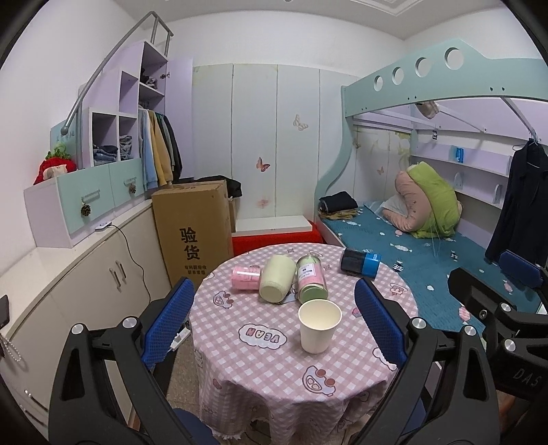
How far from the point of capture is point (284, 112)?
1733 mm

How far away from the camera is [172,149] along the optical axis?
1483mm

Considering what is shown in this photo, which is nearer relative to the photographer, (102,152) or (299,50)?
(102,152)

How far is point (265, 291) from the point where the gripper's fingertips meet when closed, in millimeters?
355

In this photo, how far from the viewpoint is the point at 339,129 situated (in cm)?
183.6

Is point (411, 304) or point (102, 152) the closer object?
point (411, 304)

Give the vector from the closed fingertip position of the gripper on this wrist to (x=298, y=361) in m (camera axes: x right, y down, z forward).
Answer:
(0.046, 0.220, 0.185)

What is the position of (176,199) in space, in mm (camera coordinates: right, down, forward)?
(-574, -123, 1146)

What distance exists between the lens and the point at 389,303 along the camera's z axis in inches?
3.29

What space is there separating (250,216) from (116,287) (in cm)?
143.2

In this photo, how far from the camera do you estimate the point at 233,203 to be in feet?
5.66

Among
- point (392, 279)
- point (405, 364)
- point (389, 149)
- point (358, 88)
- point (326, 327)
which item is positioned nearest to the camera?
point (405, 364)

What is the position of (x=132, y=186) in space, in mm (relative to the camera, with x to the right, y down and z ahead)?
(-864, -209, 1063)

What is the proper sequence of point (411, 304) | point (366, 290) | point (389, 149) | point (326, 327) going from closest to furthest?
point (366, 290) → point (326, 327) → point (411, 304) → point (389, 149)

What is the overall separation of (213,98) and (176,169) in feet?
2.41

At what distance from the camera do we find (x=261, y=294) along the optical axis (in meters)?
0.47

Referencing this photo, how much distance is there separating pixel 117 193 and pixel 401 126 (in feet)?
8.51

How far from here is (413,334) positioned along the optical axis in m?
0.06

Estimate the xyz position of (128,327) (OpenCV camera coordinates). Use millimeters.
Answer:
(-58, 43, 61)

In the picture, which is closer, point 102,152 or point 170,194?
point 102,152

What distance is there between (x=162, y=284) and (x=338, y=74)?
93.80 inches

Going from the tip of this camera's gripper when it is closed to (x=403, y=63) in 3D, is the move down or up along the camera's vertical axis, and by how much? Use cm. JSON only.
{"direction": "up", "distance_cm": 96.7}

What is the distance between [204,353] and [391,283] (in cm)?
50.5

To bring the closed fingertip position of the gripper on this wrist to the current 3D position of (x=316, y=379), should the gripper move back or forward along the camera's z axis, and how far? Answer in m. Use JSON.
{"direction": "forward", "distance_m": 0.145}

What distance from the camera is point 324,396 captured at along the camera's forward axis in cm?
23.9

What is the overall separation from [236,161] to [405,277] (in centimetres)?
161.5

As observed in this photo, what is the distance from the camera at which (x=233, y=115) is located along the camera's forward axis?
1693 mm
